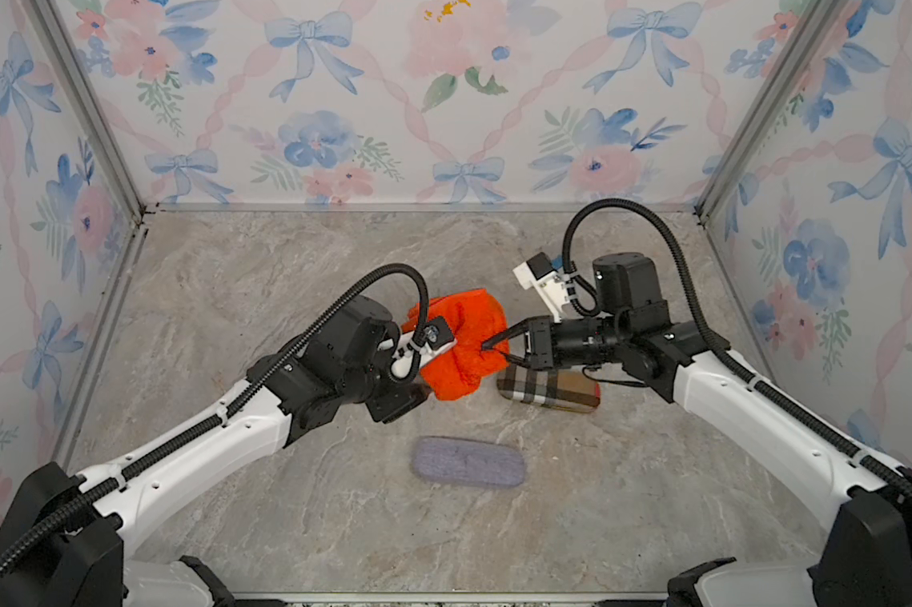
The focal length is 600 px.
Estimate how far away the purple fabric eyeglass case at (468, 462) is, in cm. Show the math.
Edges: (410, 456), (527, 468)
Physical size ≈ 17.1 cm
Size in pixels = sqrt((527 - 410)^2 + (468 - 456)^2) = 118 px
Distance = focal length * physical size / size in pixels = 600 * 17.1 / 118 = 86.9 cm
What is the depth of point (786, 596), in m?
0.530
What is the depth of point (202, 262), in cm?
114.3
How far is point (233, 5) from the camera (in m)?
0.947
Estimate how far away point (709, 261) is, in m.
1.155
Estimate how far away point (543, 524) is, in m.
0.848
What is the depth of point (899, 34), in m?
0.810
